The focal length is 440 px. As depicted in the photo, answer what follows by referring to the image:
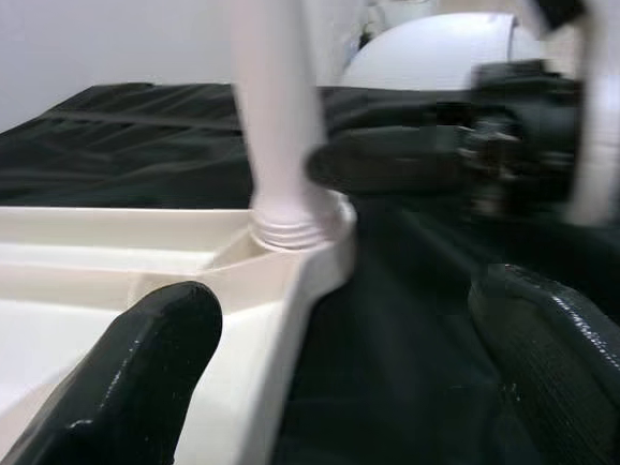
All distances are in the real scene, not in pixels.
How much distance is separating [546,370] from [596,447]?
0.013 meters

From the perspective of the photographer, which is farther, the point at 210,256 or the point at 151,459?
the point at 210,256

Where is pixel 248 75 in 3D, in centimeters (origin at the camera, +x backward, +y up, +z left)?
(-18.6, 6.7, 2.6)

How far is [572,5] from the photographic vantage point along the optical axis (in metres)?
0.148

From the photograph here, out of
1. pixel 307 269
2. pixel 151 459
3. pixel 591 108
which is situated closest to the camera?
pixel 151 459

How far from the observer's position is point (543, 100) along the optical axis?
0.527ft

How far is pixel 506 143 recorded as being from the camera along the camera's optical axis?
15.7 centimetres

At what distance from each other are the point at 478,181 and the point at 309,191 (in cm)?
7.9

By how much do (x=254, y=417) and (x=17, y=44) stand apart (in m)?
0.599

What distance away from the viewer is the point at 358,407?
175mm

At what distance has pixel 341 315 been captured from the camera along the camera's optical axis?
0.694 ft

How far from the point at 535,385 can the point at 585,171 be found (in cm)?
11.1

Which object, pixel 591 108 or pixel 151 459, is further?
pixel 591 108

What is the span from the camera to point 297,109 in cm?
19.2

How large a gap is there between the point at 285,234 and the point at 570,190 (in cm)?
12.2

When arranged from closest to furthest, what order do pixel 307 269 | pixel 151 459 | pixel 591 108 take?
pixel 151 459, pixel 591 108, pixel 307 269

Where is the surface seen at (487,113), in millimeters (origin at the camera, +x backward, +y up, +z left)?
(-167, 46, -68)

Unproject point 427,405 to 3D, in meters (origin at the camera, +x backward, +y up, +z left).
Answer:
(-0.173, -0.069, -0.046)

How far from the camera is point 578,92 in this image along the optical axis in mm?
154

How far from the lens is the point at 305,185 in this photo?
208 mm

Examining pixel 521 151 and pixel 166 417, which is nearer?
pixel 166 417

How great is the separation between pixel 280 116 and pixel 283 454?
5.44 inches

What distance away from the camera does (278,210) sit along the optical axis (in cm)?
21.4
